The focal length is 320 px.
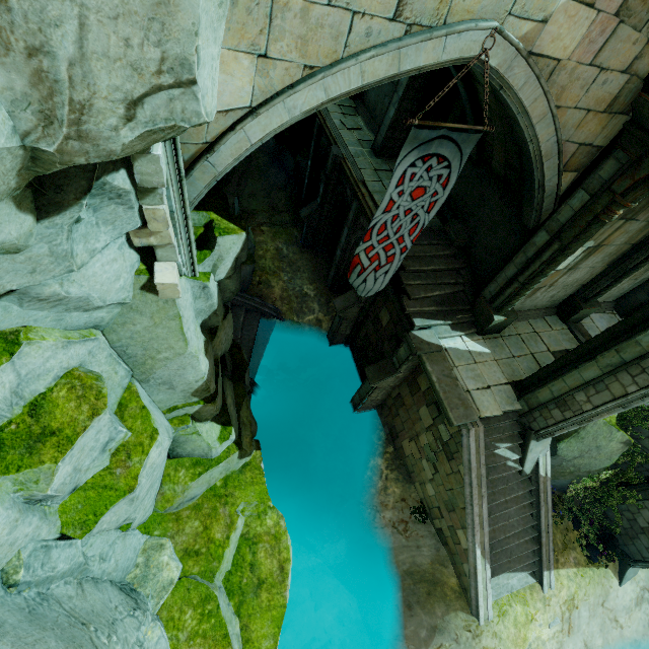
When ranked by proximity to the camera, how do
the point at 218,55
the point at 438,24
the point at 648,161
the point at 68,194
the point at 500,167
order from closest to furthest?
the point at 218,55 → the point at 68,194 → the point at 438,24 → the point at 648,161 → the point at 500,167

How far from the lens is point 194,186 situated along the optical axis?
559 centimetres

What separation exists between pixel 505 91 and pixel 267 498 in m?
10.8

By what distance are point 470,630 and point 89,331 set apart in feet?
41.5

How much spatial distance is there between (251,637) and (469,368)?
8.94m

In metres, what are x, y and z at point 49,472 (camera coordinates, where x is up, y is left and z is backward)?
(-2.02, 3.76, -4.43)

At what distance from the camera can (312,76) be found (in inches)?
185

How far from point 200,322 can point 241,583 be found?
21.5ft

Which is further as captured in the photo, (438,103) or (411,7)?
(438,103)

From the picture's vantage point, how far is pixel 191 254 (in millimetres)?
6344

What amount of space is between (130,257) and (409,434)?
10.4 meters

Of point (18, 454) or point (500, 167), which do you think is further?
point (500, 167)

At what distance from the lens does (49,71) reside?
7.05 ft

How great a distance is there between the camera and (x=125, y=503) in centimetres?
563

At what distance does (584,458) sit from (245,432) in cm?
1123

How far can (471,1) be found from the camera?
14.9 ft

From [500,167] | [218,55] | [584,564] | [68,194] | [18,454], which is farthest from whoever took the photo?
[584,564]

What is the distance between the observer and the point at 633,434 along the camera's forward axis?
1136 cm

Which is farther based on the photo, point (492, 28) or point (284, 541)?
point (284, 541)

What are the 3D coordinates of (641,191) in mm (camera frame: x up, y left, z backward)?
(2766, -6573, -6730)

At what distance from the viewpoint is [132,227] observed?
4848mm

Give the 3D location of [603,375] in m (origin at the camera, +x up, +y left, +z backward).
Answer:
(-1.19, -6.51, -7.57)

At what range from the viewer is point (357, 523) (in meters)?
11.8
